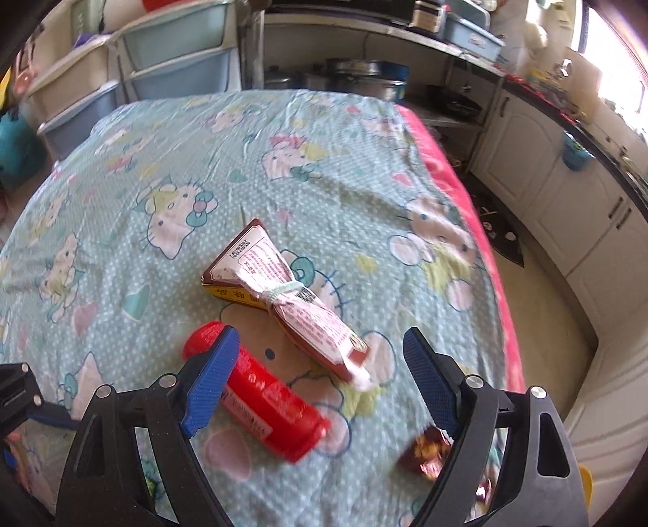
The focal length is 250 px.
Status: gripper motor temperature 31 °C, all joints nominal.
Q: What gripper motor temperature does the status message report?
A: 31 °C
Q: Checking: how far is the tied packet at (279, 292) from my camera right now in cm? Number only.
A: 14.4
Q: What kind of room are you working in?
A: You are in what looks like a kitchen, with cabinets and a counter along the right side.
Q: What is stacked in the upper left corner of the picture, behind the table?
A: Plastic storage bins
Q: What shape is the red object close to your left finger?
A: It is a rounded, elongated cylinder.
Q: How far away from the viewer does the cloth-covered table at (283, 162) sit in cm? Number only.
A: 26.9
